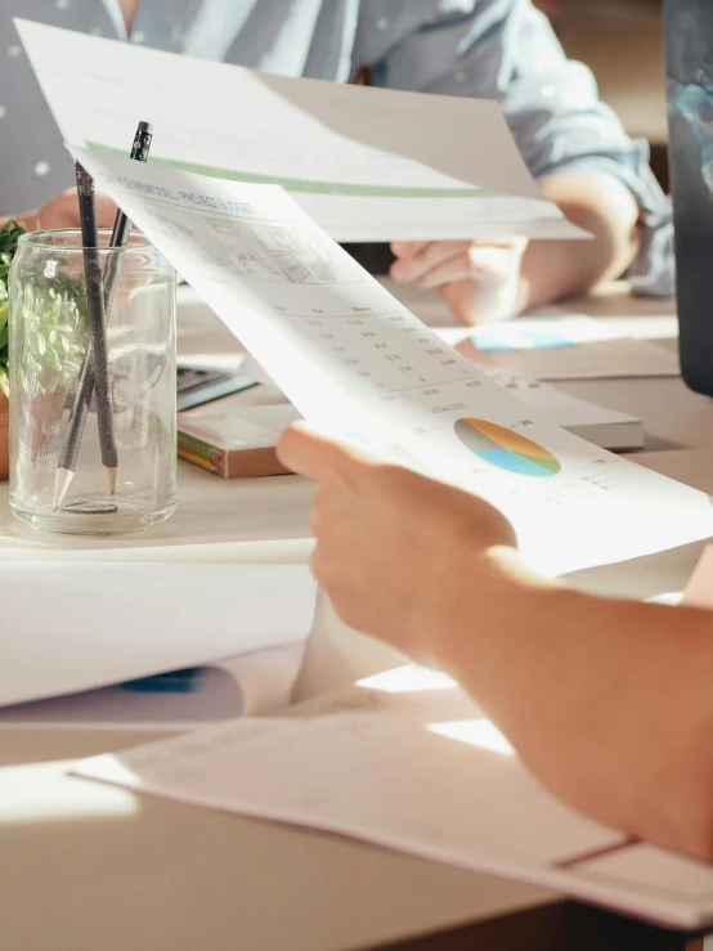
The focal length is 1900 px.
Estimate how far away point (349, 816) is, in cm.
60.1
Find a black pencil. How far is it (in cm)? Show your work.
Pixel: (88, 362)
Opposite edges: (57, 505), (142, 122)
Apparent size = √((142 − 57)² + (505 − 122)²) = 392 px
Actual size ≈ 15.7 cm
Depth = focal length × actual size / apparent size = 1900 × 15.7 / 392 = 76.1 cm
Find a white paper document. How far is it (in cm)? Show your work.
Pixel: (303, 140)
Opposite edges: (32, 63), (581, 233)
Apparent size = √((581 − 32)² + (233 − 63)²) = 575 px
Actual size ≈ 30.8 cm
Depth = focal length × actual size / apparent size = 1900 × 30.8 / 575 = 101.8 cm
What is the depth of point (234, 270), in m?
0.77
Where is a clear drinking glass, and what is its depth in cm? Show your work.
Pixel: (62, 375)
Opposite edges: (80, 233), (98, 534)
Apparent size = √((98 − 80)² + (534 − 233)²) = 302 px
Actual size ≈ 12.3 cm
Depth = focal length × actual size / apparent size = 1900 × 12.3 / 302 = 77.4 cm
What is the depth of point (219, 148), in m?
0.94
